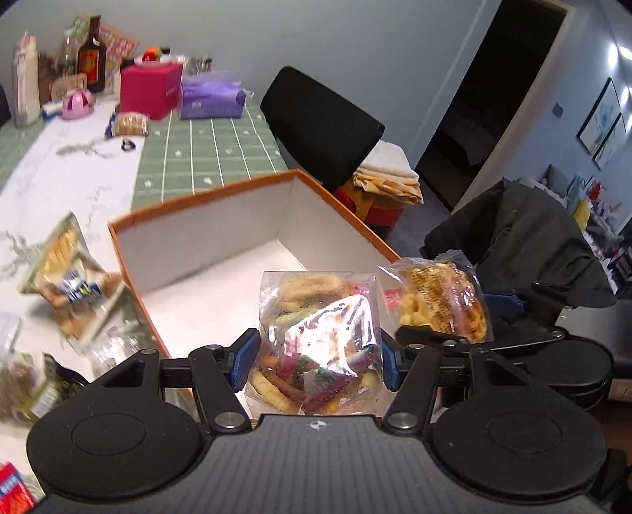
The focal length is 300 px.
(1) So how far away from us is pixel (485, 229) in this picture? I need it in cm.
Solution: Roughly 62.6 cm from the viewpoint.
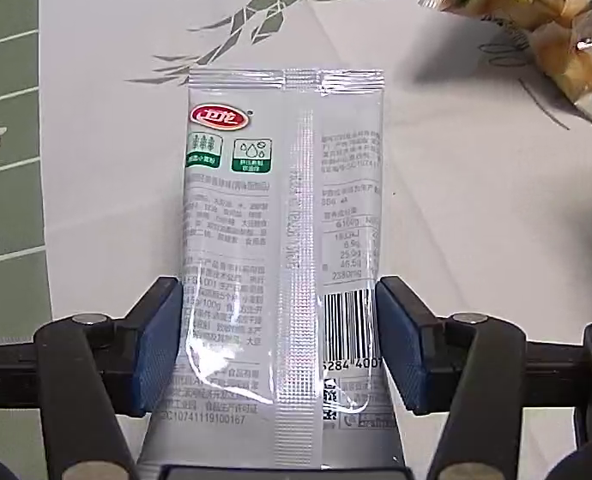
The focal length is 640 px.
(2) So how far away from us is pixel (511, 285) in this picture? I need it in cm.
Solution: Roughly 21.9 cm from the viewpoint.
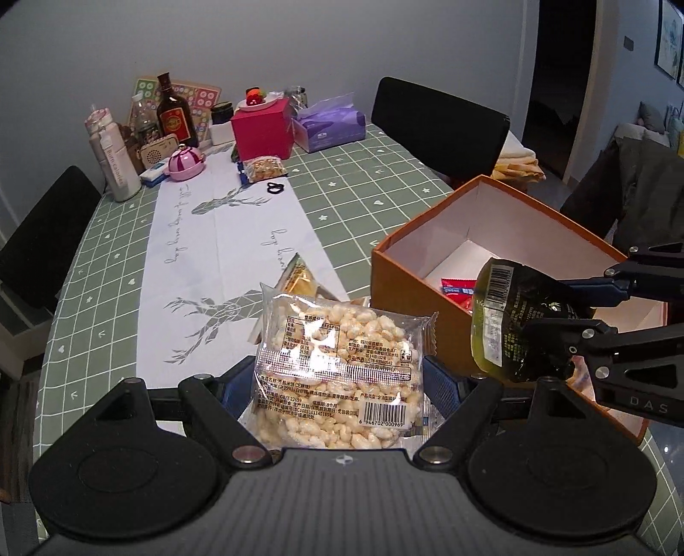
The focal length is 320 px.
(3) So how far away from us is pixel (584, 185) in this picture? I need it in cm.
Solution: Roughly 64.2 cm from the viewpoint.
